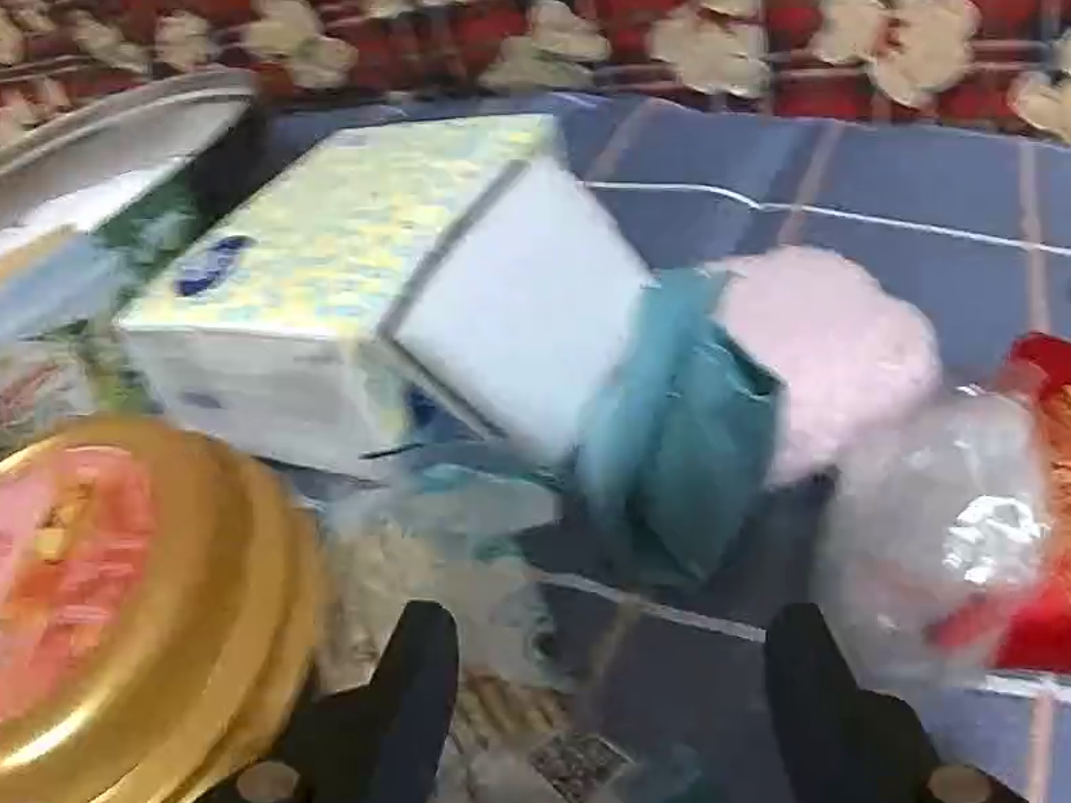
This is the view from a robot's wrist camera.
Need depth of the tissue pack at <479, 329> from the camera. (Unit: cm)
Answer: It's about 18.1 centimetres away.
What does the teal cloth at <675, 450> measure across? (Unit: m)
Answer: 0.037 metres or so.
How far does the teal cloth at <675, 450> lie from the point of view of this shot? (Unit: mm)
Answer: The camera is 166 millimetres from the teal cloth at <675, 450>.
